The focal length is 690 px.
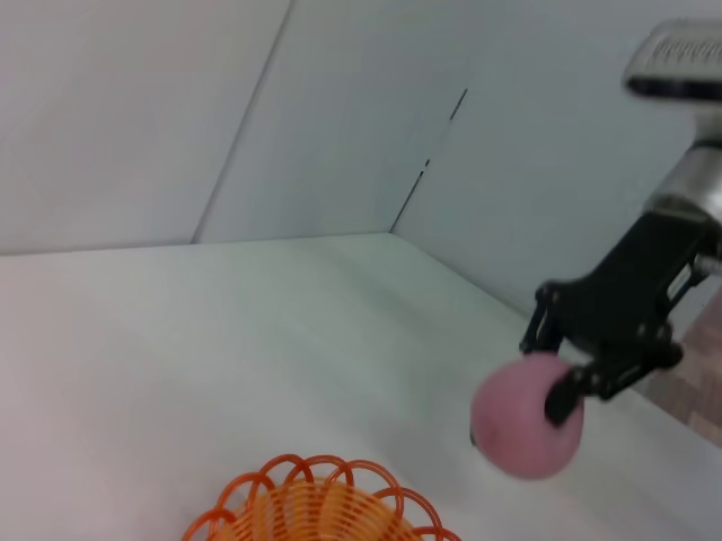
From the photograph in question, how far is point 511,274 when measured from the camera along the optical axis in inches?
34.03

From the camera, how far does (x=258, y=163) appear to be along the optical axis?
0.62m

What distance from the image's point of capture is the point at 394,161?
816mm

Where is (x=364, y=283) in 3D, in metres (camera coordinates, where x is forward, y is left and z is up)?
(0.722, -0.012, -0.011)

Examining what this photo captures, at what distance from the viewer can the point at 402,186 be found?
34.47 inches

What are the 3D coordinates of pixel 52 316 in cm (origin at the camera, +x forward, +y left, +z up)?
(43.1, 18.7, -2.7)

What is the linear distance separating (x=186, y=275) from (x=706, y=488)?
515 mm

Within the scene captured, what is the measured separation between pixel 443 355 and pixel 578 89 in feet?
1.18

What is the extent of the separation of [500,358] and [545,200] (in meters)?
0.23

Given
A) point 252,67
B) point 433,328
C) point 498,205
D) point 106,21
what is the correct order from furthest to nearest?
point 498,205 > point 433,328 > point 252,67 > point 106,21

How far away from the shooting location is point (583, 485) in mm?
547

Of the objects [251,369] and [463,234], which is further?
[463,234]

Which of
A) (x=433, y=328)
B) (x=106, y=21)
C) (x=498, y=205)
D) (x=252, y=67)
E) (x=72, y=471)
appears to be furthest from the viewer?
(x=498, y=205)

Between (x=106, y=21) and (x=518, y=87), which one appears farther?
(x=518, y=87)

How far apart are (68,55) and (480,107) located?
1.806ft

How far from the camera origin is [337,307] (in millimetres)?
635

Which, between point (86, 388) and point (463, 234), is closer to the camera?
point (86, 388)

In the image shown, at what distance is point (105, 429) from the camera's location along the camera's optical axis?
1.198ft

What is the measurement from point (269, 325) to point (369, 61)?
0.28 meters

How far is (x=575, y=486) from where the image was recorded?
54.0 centimetres

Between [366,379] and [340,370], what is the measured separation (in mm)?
23

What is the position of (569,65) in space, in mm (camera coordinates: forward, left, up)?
(787, -245, 236)

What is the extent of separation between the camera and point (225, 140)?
563mm
